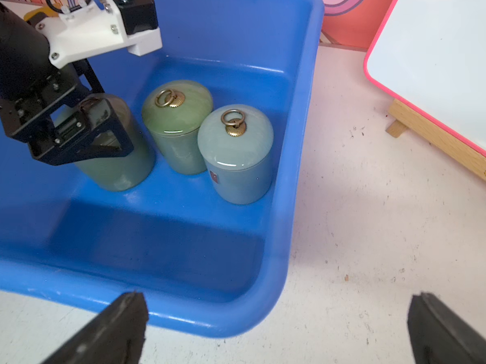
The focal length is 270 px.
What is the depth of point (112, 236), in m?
0.314
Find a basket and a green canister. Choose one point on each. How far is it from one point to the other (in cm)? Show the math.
Basket: at (297, 122), depth ≈ 25.7 cm
Green canister: at (180, 122), depth ≈ 29.5 cm
Difference across the image ≈ 12.5 cm
Depth difference = 29.5 - 25.7 = 3.8 cm
Distance = sqrt(difference across the image^2 + depth difference^2) = sqrt(12.5^2 + 3.8^2) = 13.1 cm
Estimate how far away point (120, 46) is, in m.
0.242
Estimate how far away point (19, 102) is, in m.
0.227
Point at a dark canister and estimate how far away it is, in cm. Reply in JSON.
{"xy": [120, 168], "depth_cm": 31.9}
